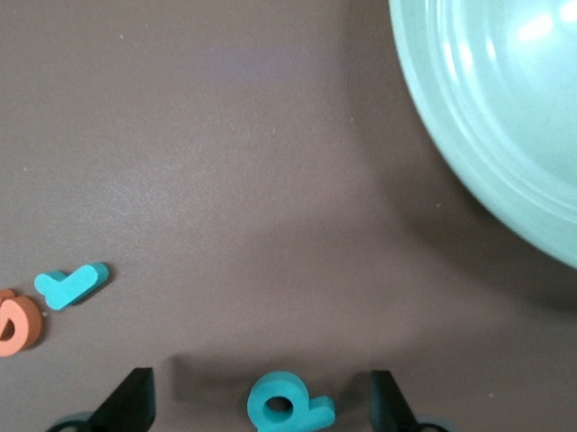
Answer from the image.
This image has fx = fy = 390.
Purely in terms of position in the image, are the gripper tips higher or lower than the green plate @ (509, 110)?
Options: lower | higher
lower

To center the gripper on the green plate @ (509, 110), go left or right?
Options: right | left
right

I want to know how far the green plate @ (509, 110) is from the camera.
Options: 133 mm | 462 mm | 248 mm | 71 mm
133 mm

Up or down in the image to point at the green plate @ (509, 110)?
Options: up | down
up

